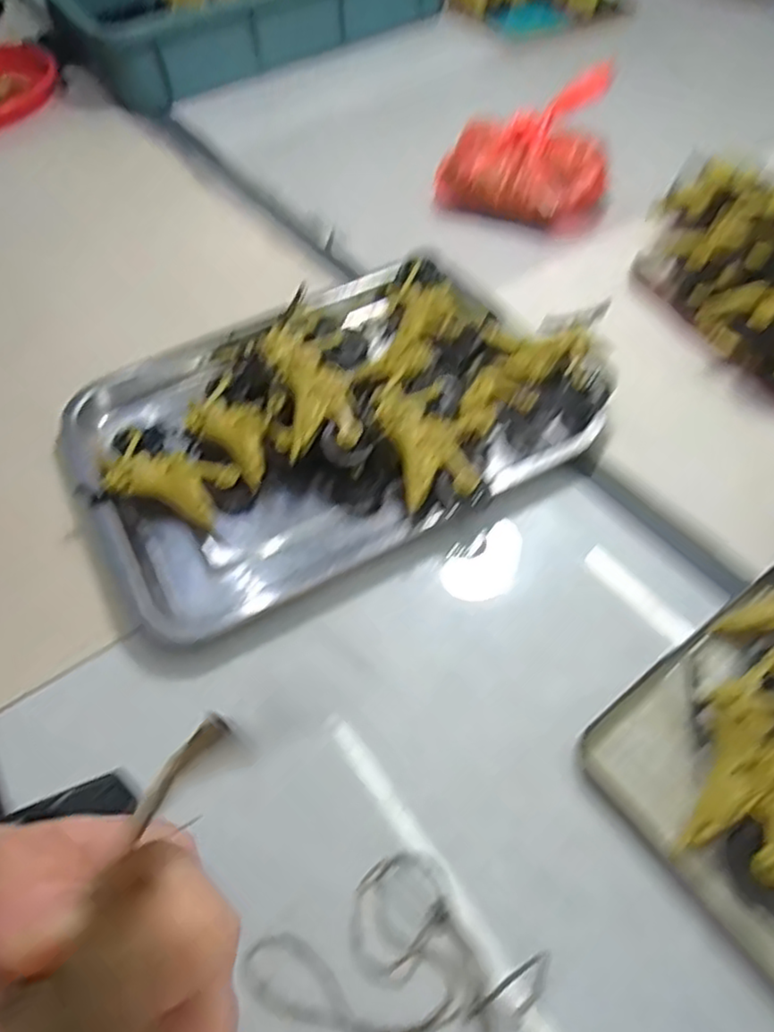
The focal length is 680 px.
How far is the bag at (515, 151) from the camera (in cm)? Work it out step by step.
Edges: (437, 168), (608, 90)
Real span ≈ 18.2 cm
Span in the image = √((608 − 437)² + (168 − 90)²) = 188 px
Depth = focal length × real span ÷ span in the image = 680 × 18.2 ÷ 188 = 65.8 cm
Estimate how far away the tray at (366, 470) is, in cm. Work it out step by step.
Edges: (105, 556), (607, 305)
Real span ≈ 41.5 cm
Span in the image = √((607 − 105)² + (556 − 305)²) = 561 px
Depth = focal length × real span ÷ span in the image = 680 × 41.5 ÷ 561 = 50.3 cm
